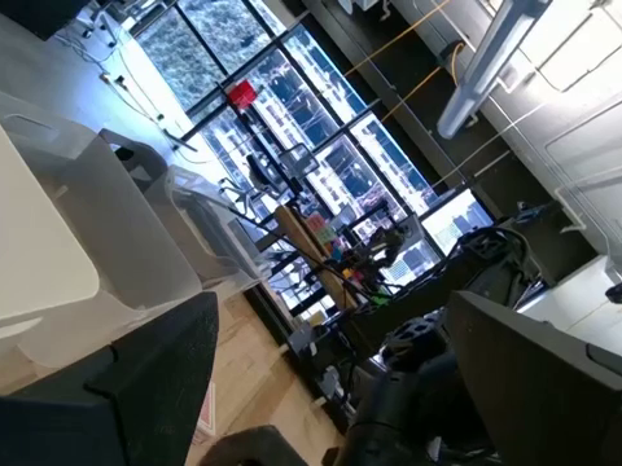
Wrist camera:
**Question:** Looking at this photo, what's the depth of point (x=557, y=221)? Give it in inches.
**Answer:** The depth is 189 in.

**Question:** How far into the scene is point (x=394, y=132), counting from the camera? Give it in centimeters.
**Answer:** Approximately 480 cm.

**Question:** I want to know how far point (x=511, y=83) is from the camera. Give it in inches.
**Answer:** Somewhere near 161 in.

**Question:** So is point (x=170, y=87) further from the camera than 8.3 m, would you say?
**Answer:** no

